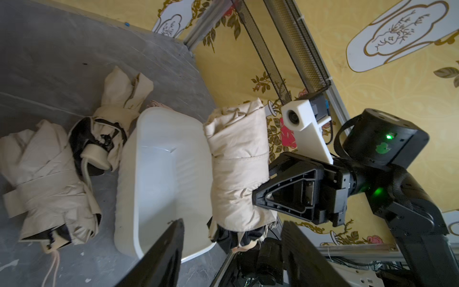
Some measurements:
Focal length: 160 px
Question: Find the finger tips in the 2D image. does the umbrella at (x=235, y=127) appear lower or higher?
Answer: Higher.

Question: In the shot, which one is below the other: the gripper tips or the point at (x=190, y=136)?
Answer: The gripper tips.

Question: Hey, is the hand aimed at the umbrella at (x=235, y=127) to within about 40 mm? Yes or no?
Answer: Yes.

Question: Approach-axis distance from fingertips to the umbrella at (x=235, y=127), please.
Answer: 8.2 cm.

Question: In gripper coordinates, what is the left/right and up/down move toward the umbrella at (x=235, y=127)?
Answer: Right: 0.4 cm, up: 2.8 cm.

